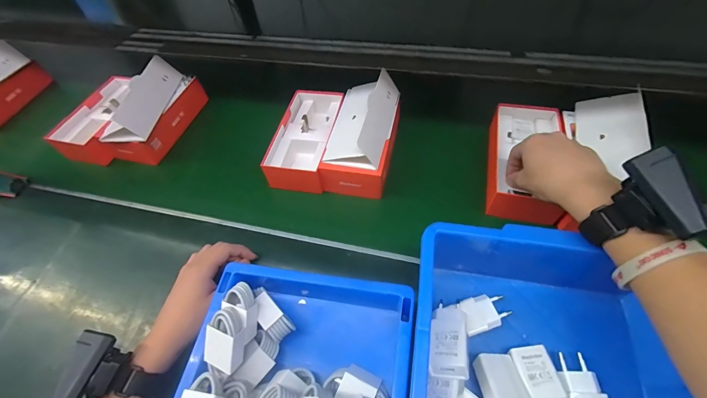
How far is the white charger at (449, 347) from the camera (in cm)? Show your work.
Endpoints: (449, 306), (449, 378)
True span: about 7.1 cm
Span in the image = 378 - 306 = 72 px
Focal length: about 320 px
Distance = focal length * true span / span in the image = 320 * 7.1 / 72 = 31.6 cm
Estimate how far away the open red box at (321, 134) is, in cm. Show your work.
Endpoints: (268, 146), (393, 146)
True span: about 19.9 cm
Span in the image = 393 - 268 = 125 px
Distance = focal length * true span / span in the image = 320 * 19.9 / 125 = 50.9 cm
